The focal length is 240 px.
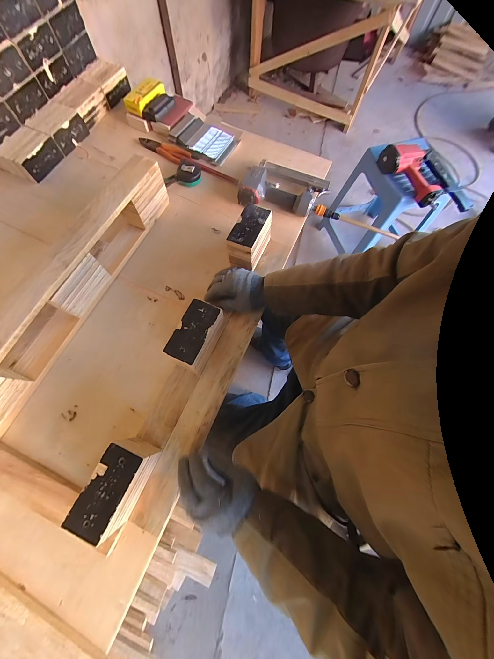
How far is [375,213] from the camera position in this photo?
1474mm

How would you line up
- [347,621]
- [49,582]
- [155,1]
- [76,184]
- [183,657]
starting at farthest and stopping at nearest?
[155,1], [183,657], [76,184], [49,582], [347,621]

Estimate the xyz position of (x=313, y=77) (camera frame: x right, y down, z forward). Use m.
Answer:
(0.495, -1.883, 1.785)

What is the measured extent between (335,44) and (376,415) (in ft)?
7.701

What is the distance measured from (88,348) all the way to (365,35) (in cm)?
245.5

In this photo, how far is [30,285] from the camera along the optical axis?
433 millimetres

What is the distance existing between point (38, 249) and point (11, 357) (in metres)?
0.275

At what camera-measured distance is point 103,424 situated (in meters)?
0.464

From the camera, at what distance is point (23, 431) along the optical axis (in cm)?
45.3

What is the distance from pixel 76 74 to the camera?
691mm

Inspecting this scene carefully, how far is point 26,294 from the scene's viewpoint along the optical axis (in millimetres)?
426

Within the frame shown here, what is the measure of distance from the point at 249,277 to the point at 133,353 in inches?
11.72

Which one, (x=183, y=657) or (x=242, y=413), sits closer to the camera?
(x=242, y=413)

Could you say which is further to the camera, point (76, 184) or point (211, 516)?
point (76, 184)

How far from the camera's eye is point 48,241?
59.1cm

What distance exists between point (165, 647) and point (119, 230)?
1.309m

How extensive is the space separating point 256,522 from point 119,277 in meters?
0.569

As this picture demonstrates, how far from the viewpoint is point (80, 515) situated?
328 millimetres

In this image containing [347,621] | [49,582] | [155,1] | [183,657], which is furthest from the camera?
[155,1]

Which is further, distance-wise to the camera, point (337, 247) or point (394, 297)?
point (337, 247)

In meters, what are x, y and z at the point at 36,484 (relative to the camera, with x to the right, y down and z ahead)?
(-0.362, 0.267, 0.411)

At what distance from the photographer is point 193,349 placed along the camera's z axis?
1.366 feet

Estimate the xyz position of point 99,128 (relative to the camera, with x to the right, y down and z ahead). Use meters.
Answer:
(-0.446, -0.608, 0.722)
